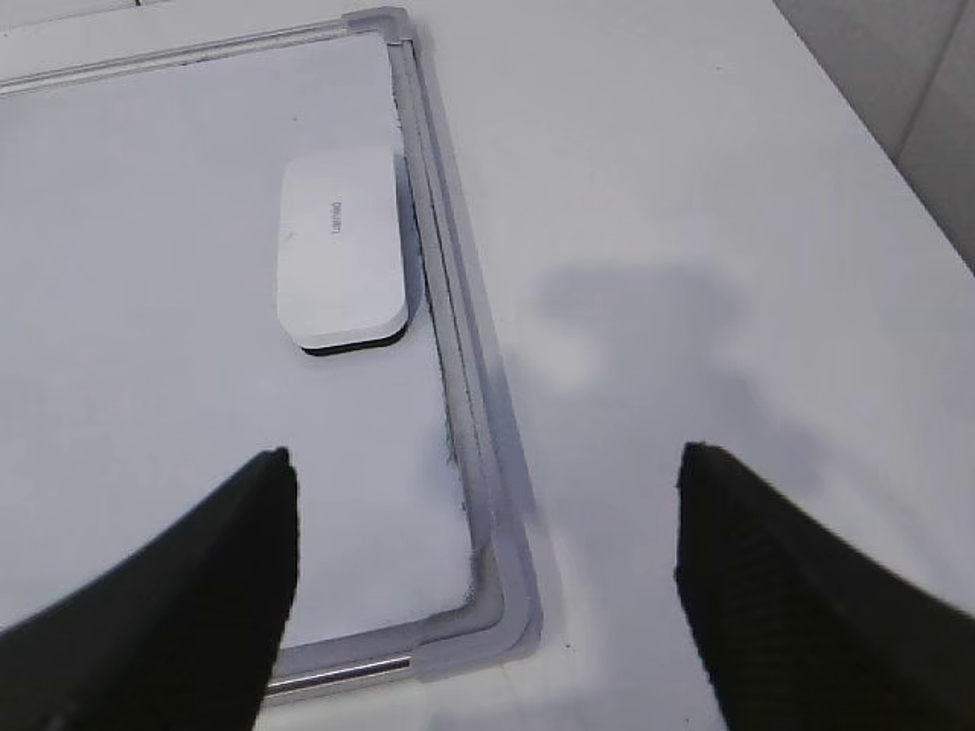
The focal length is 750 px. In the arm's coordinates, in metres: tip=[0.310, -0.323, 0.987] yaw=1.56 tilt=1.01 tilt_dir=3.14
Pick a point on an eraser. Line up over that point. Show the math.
Eraser: at (343, 252)
Where the gripper would land: (482, 684)
Offset right in the picture ≈ -0.068 m
Offset up in the picture ≈ 0.198 m
Picture right, in the arm's axes = (cos(yaw), sin(yaw)) = (cos(1.56), sin(1.56)) = (0.011, 1.000)
Picture up, in the arm's axes = (-sin(yaw), cos(yaw)) = (-1.000, 0.011)
Move = offset right · picture right + offset up · picture up = -0.068 · (0.011, 1.000) + 0.198 · (-1.000, 0.011) = (-0.199, -0.066) m
Target = tip + move = (0.310, -0.323) + (-0.199, -0.066) = (0.111, -0.389) m
Distance to move = √((-0.199)² + (-0.066)²) = 0.210 m
Lined up before the move (within 0.02 m)? 0.210 ≥ 0.02, so no
